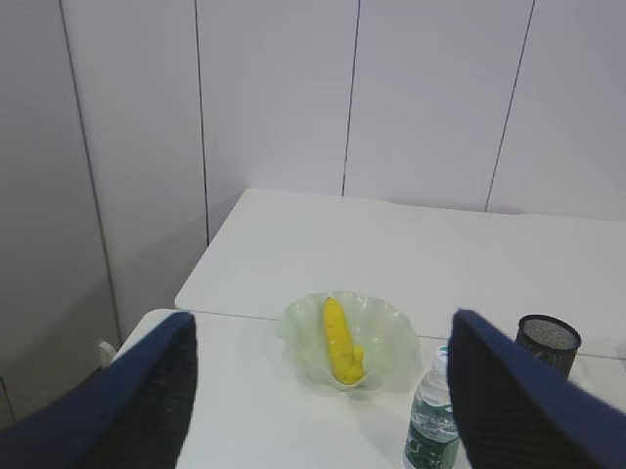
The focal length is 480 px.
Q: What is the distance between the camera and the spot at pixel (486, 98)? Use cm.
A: 123.0 centimetres
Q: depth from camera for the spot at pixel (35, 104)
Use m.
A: 1.178 metres
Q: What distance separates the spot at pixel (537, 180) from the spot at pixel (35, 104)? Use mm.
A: 1301 millimetres
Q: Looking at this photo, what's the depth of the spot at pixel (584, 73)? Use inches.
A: 46.5 inches
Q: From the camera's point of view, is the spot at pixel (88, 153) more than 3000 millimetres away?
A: No
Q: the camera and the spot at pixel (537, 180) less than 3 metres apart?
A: Yes
